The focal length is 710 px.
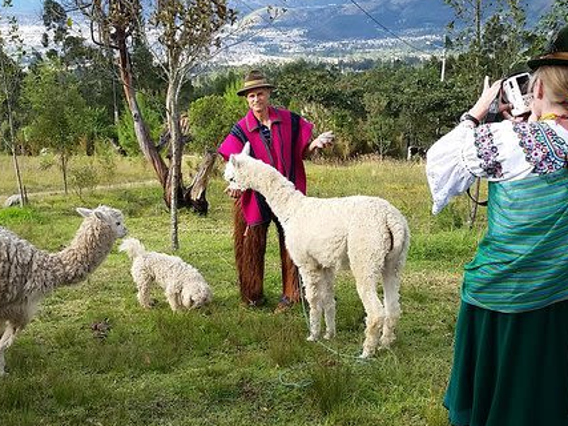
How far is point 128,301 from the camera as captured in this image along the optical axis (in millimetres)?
8051

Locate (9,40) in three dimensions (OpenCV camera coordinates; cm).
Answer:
(-560, -353, 1432)

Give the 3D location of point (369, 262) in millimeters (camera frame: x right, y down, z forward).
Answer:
(704, 418, 6022)

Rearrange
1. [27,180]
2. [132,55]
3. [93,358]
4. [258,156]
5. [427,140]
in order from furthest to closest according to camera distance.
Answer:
[427,140] → [27,180] → [132,55] → [258,156] → [93,358]

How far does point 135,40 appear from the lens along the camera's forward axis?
459 inches

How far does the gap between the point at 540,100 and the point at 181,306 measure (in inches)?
207

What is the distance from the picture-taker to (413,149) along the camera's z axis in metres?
31.6

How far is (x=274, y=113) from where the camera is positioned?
7.37m

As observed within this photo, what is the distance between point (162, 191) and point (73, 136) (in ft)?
8.53

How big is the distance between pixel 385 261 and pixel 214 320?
1.90 m

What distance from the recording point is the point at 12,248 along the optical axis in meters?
5.71

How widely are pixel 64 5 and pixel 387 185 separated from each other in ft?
30.6

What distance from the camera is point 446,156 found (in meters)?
3.09

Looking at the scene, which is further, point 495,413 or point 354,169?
point 354,169

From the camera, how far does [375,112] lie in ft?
98.4

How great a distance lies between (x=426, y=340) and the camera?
675 centimetres

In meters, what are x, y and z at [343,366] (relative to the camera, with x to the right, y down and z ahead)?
(0.49, 1.26, 5.85)

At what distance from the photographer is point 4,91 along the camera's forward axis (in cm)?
1409

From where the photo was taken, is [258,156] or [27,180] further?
[27,180]

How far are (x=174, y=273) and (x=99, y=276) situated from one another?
1959mm

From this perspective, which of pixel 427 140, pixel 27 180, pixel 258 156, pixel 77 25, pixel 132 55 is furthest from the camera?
pixel 427 140

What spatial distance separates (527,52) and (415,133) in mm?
25704

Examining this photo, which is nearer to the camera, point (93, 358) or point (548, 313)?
point (548, 313)
